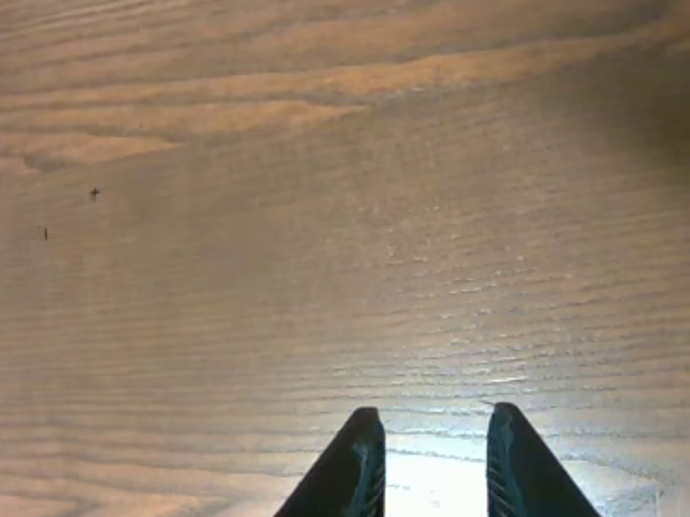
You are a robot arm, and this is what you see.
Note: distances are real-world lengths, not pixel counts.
distance the spot at pixel 602,258 to the spot at pixel 25,61:
345 millimetres.
line length the spot at pixel 249,354 to the spot at pixel 657,49:
237 millimetres.
range to the spot at pixel 602,258:
249 millimetres.
the spot at pixel 12,106 depth value:
383 millimetres.
the spot at pixel 25,61 depth (from camera):
382 millimetres.
